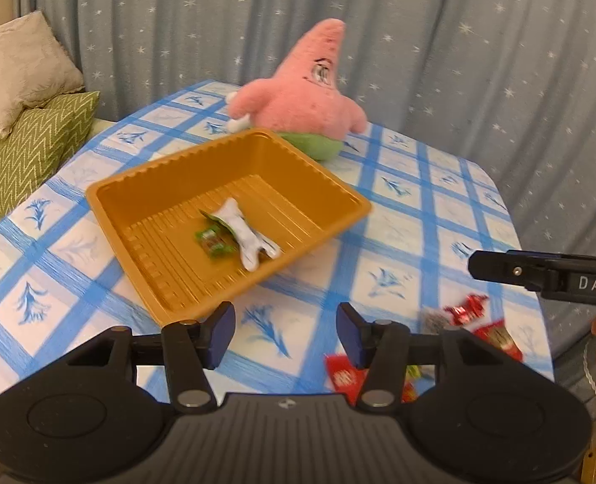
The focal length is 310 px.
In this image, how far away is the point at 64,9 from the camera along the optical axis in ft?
2.194

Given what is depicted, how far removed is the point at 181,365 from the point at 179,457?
0.032 meters

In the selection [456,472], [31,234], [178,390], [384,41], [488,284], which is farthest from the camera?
[384,41]

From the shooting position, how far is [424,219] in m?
0.486

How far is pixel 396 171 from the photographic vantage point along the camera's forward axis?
58.3 cm

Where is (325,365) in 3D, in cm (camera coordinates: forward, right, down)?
(28.6, 2.7, 11.9)

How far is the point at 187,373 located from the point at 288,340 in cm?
24.0

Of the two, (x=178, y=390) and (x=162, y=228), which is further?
(x=162, y=228)

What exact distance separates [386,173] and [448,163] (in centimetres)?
23.2

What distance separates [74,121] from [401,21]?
0.963 metres

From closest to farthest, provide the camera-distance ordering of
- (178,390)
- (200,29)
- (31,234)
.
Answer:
1. (178,390)
2. (31,234)
3. (200,29)

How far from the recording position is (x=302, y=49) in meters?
0.431

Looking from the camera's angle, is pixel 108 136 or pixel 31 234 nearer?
pixel 31 234

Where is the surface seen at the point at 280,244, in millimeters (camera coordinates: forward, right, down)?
(384, -21, 3)

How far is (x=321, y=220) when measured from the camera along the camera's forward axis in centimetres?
41.4

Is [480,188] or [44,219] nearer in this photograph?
[44,219]

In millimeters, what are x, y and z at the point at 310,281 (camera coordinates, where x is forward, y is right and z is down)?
(358, 14, 45)

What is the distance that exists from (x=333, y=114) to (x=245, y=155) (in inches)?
5.79

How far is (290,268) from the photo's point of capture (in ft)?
1.200

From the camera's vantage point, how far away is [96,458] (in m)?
0.037

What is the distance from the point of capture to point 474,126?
693mm

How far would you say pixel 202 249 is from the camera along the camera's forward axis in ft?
1.166

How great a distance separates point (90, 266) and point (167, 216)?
0.121 m
